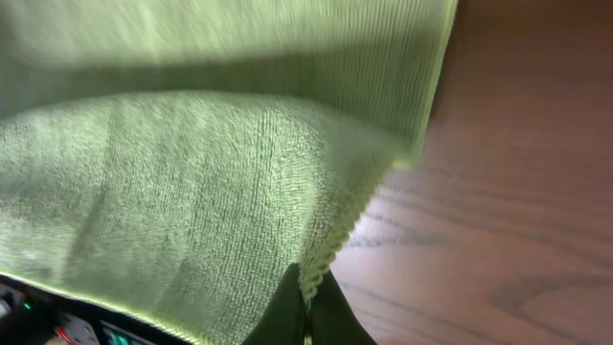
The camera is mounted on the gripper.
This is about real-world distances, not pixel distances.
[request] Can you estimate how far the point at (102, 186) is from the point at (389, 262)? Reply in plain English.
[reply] Straight line: 8.0 in.
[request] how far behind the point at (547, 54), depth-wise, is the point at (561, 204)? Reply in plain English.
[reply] About 0.9 in further away.
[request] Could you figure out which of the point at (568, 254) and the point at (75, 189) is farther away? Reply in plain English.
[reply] The farther one is the point at (75, 189).
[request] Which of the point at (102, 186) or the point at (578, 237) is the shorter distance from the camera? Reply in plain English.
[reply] The point at (578, 237) is in front.
